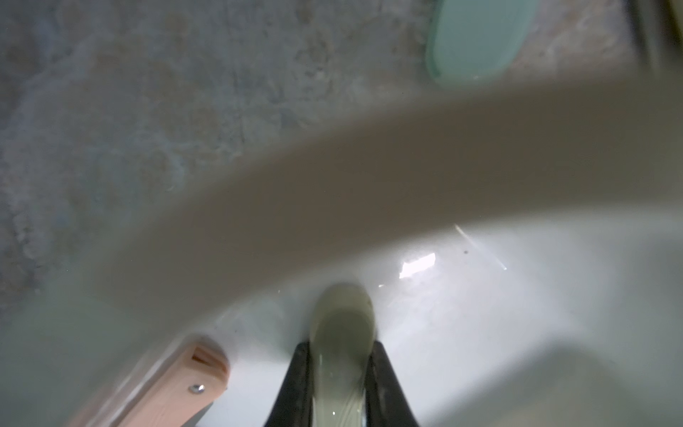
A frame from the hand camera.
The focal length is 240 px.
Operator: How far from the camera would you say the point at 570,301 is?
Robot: Roughly 8.1 cm.
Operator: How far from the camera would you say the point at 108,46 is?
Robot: Roughly 6.3 cm.
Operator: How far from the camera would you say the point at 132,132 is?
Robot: Roughly 7.0 cm.
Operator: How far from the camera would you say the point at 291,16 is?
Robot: Roughly 6.1 cm.
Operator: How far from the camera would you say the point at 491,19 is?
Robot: Roughly 6.0 cm.
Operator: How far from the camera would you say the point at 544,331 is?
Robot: Roughly 8.7 cm.
